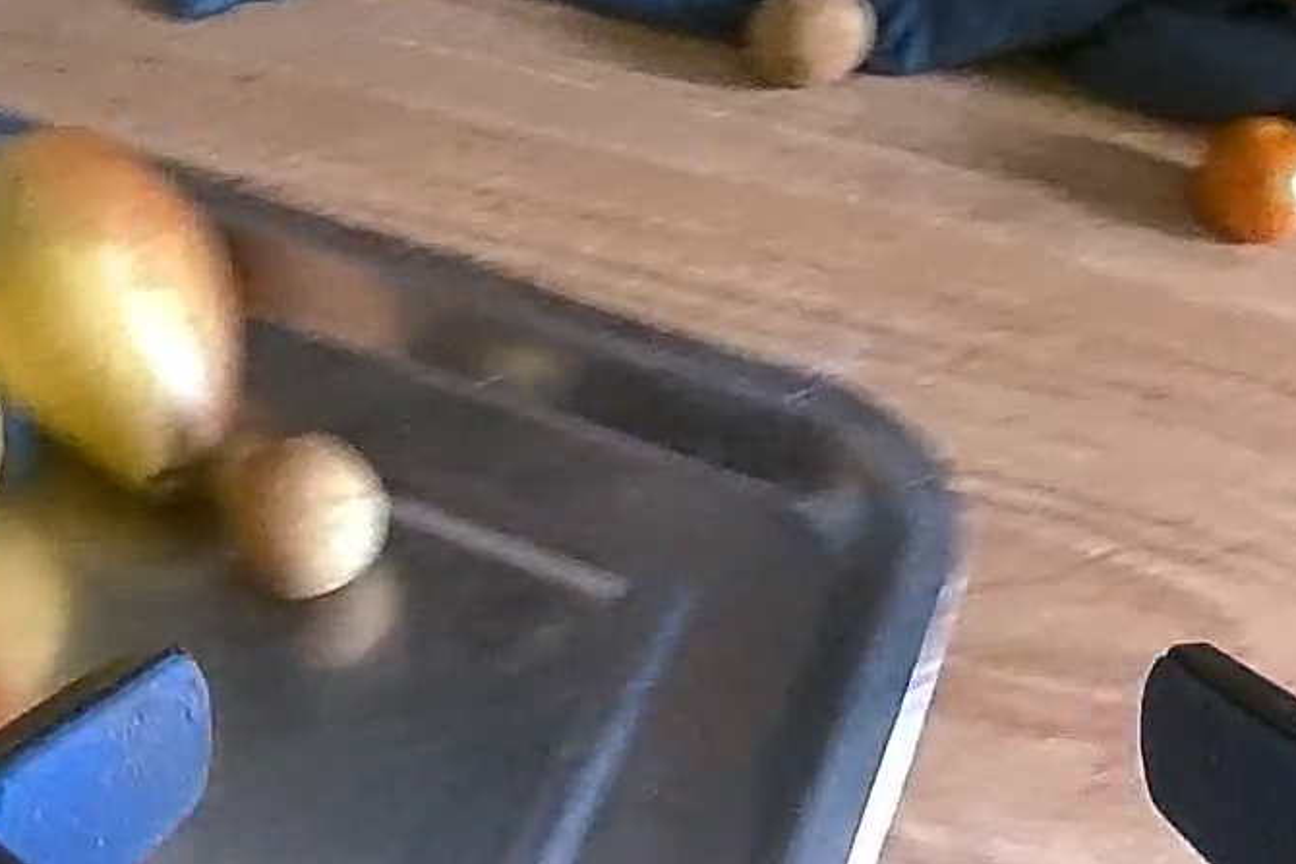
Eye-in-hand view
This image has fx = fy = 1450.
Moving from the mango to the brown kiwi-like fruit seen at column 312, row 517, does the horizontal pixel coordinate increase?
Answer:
yes
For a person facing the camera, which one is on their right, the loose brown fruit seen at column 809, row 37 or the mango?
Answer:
the mango
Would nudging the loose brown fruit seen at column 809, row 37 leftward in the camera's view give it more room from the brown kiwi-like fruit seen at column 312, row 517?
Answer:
no
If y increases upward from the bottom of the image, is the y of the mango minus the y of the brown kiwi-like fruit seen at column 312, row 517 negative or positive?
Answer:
positive
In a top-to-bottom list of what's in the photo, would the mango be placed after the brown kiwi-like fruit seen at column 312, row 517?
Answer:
no
